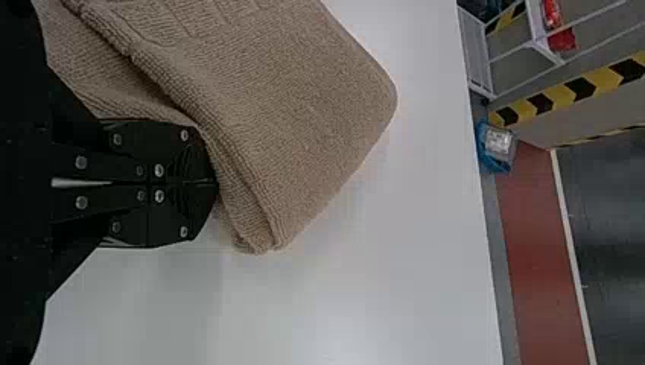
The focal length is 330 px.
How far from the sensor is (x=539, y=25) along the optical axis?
5.180 feet

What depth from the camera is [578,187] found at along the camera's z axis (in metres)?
2.763

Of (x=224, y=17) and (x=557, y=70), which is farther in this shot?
(x=557, y=70)

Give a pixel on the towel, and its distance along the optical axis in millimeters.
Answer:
[282,98], 241 millimeters

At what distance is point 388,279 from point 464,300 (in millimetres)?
106

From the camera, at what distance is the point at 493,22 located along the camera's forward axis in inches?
83.36

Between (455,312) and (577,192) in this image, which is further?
(577,192)

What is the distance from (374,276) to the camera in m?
0.280

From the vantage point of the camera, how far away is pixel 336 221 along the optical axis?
0.269 meters

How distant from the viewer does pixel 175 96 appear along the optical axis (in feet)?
0.649

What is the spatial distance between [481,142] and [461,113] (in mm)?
1622

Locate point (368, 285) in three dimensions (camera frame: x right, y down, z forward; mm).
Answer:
(35, 87, 275)

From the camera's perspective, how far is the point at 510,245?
1.952m

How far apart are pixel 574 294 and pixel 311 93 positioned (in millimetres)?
2758

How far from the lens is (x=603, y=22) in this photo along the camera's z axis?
5.321 feet

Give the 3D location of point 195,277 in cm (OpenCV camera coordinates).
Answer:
(-8.0, 5.8, 19.9)

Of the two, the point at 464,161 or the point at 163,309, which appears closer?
the point at 163,309

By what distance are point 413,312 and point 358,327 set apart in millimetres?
63
